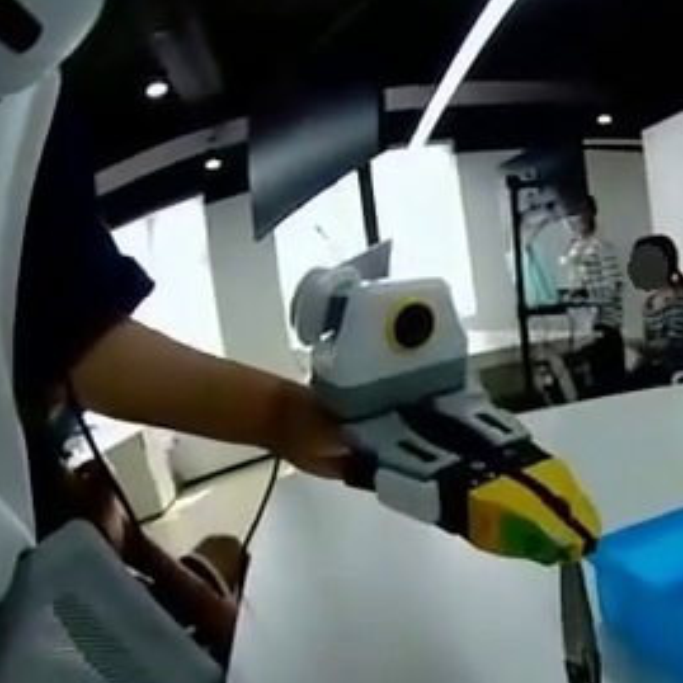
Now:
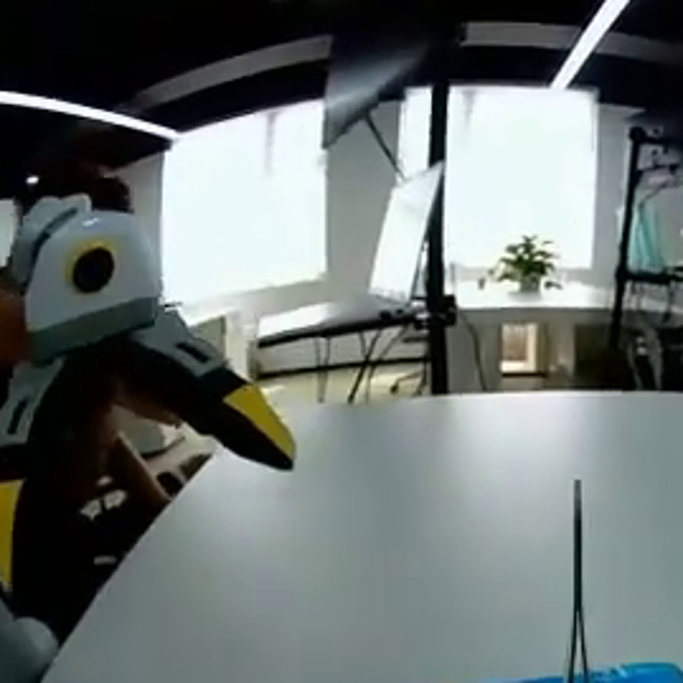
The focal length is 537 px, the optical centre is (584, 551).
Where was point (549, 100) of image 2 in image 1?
[412, 159]
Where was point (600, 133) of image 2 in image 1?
[463, 183]
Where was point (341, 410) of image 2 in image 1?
hidden
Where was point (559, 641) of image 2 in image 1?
hidden
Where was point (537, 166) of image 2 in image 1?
[409, 226]
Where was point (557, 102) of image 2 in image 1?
[420, 161]
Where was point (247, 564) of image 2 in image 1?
[377, 556]
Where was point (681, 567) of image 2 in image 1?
out of view
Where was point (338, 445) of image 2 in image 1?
hidden
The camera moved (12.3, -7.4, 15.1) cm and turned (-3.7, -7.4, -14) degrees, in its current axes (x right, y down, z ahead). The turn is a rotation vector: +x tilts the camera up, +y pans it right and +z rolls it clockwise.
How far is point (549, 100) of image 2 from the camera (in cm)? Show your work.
Same point in image 1: (412, 159)
Lens distortion: too large to triangulate
Estimated depth ~ 313.8 cm
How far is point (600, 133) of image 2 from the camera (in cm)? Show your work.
Same point in image 1: (463, 183)
Lens distortion: too large to triangulate
Estimated depth ~ 335.7 cm
